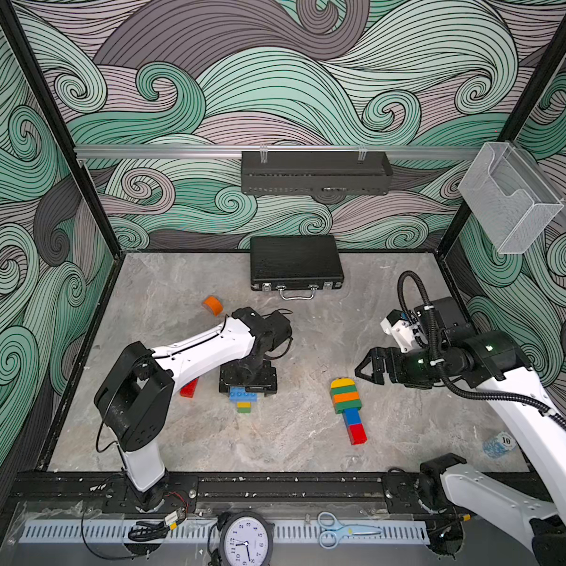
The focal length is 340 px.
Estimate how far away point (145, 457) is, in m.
0.56
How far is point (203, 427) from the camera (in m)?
0.85
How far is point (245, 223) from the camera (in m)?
1.20
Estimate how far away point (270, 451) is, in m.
0.81
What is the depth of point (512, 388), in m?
0.45
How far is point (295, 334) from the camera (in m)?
1.02
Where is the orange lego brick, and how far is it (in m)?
(338, 398), 0.873 m
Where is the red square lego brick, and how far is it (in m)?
(357, 435), 0.813 m
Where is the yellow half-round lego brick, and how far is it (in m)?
(339, 381), 0.888 m
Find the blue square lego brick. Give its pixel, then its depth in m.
(352, 417), 0.842 m
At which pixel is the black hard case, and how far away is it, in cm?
(296, 265), 122.7 cm
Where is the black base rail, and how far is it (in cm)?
(354, 492), 76.4 cm
